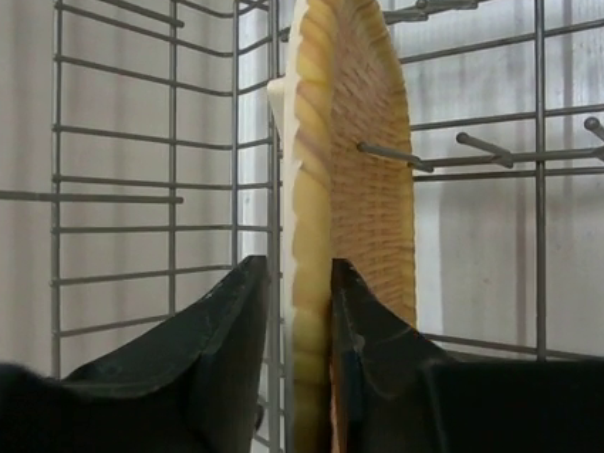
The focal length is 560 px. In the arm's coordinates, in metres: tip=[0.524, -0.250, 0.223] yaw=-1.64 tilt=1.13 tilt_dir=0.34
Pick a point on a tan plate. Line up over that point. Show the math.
Tan plate: at (356, 53)
Spot straight below the gripper: (543, 266)
Error right in the picture: about -0.008 m
Error up in the picture: about 0.073 m
Picture right, in the arm's axes = (cos(yaw), sin(yaw)) = (cos(-1.64), sin(-1.64)) = (-0.069, -0.998)
Picture up, in the arm's axes = (-sin(yaw), cos(yaw)) = (0.998, -0.069)
Move = error right * picture right + error up * picture up = -0.008 * (-0.069, -0.998) + 0.073 * (0.998, -0.069) = (0.073, 0.003) m
Target = tip + move = (0.524, -0.250) + (0.073, 0.003) = (0.597, -0.247) m
Distance to move = sqrt(0.073^2 + 0.003^2) = 0.073 m
Lined up already (within 0.02 m)? 0.073 >= 0.02, so no
